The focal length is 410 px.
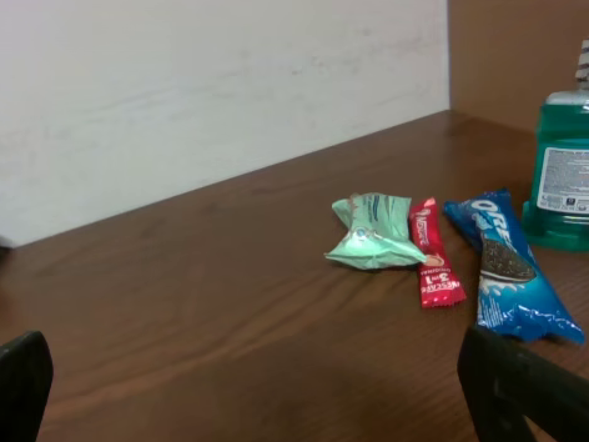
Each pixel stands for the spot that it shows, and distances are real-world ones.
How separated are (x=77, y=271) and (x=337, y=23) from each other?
495mm

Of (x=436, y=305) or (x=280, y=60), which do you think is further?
(x=280, y=60)

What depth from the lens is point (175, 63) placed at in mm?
528

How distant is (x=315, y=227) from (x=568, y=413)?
40.7 centimetres

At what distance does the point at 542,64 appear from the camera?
1.848ft

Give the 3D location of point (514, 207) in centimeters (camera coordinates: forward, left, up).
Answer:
(44.8, -22.8, 1.4)

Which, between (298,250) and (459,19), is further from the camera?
(459,19)

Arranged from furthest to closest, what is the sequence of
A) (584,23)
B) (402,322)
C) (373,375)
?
(584,23) → (402,322) → (373,375)

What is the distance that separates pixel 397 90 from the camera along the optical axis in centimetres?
68.4

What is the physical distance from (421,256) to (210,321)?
0.196m

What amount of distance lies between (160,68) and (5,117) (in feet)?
0.680

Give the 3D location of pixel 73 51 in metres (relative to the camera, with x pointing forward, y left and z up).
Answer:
(0.474, 0.276, 0.211)

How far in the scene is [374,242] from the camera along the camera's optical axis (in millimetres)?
376

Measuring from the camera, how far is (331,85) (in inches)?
24.97

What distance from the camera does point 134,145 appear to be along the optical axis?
21.79 inches

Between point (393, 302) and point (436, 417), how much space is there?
0.107m

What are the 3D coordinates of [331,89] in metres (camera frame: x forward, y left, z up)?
(0.637, -0.056, 0.204)

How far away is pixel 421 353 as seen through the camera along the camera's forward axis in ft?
0.996

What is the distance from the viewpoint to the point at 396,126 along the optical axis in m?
0.715

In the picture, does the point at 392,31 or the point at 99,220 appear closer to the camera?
the point at 99,220

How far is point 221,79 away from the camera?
56.3 centimetres

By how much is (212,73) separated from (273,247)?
27.3cm

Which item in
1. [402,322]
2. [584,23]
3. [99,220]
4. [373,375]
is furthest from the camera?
[99,220]
